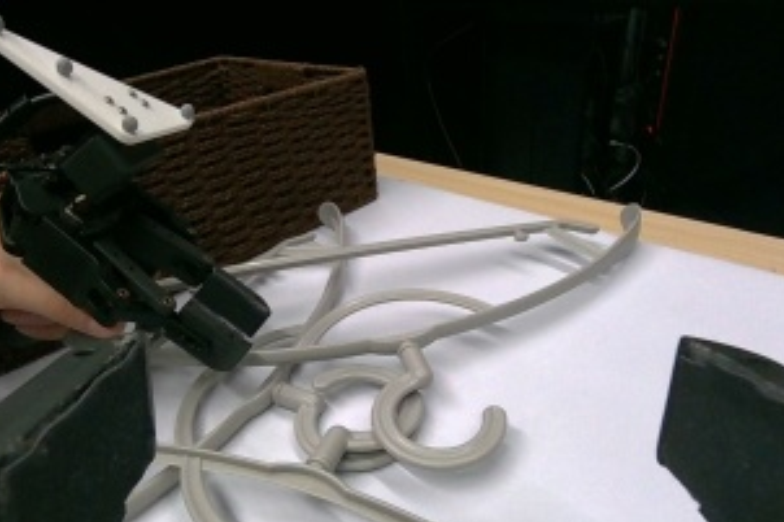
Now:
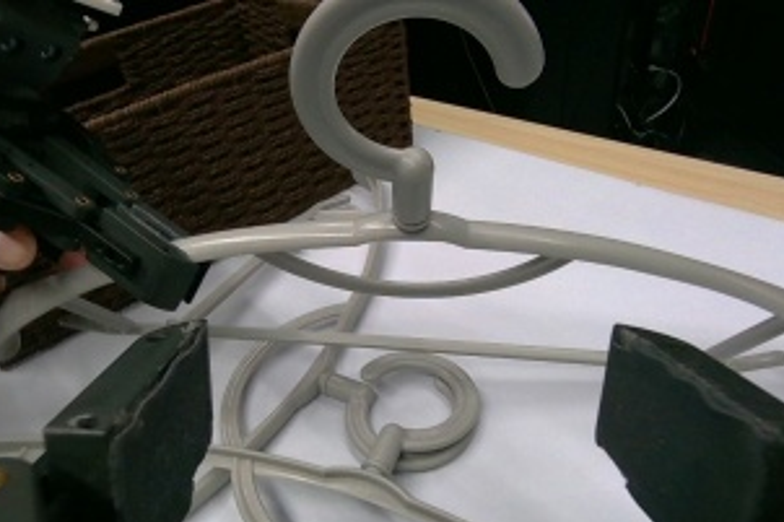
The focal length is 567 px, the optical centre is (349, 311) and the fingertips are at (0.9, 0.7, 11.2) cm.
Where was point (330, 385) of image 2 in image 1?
[283, 395]
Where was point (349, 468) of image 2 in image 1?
[293, 463]
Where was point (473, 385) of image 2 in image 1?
[419, 396]
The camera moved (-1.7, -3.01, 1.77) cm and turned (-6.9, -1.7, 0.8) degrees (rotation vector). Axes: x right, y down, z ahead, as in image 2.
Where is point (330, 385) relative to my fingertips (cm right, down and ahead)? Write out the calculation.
Match in image 1: (283, 395)
Lens distortion: small
With the camera's turn undone = (283, 395) rotated by (6.9, 1.7, -0.8) degrees = (301, 327)
Disparity in y = 327 - 385 = -58 px
Pixels from centre = 327 - 311 = 16 px
Depth = (focal length · move down - pixels from centre · move ahead) / disparity = (567 · (-3.01) - 16 · 1.77) / (-58) = (-1706.67 - 28.32) / (-58) = -1734.99 / (-58) = 29.9 cm
Right of the camera = (x - centre x) · depth / focal length = (330 - 349) · 29.9 / 567 = -1.0 cm
Down from the camera = (y - centre y) · depth / focal length = (385 - 311) · 29.9 / 567 = 3.9 cm
From the fingertips = (right, down, depth) - fingertips = (-1.0, 3.9, 29.9) - (0.9, 0.7, 11.2) = (-1.9, 3.2, 18.7) cm
If I closed now, would that point be between the fingertips? no
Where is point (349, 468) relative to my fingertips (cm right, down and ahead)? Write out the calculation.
Match in image 1: (293, 463)
Lens distortion: small
With the camera's turn undone = (293, 463) rotated by (6.9, 1.7, -0.8) degrees = (313, 392)
Disparity in y = 392 - 468 = -76 px
Pixels from centre = 392 - 311 = 81 px
Depth = (focal length · move down - pixels from centre · move ahead) / disparity = (567 · (-3.01) - 81 · 1.77) / (-76) = (-1706.67 - 143.37) / (-76) = -1850.04 / (-76) = 24.3 cm
Right of the camera = (x - centre x) · depth / focal length = (349 - 349) · 24.3 / 567 = 0.0 cm
Down from the camera = (y - centre y) · depth / focal length = (468 - 311) · 24.3 / 567 = 6.7 cm
From the fingertips = (right, down, depth) - fingertips = (0.0, 6.7, 24.3) - (0.9, 0.7, 11.2) = (-0.9, 6.0, 13.1) cm
If I closed now, would that point be between the fingertips? no
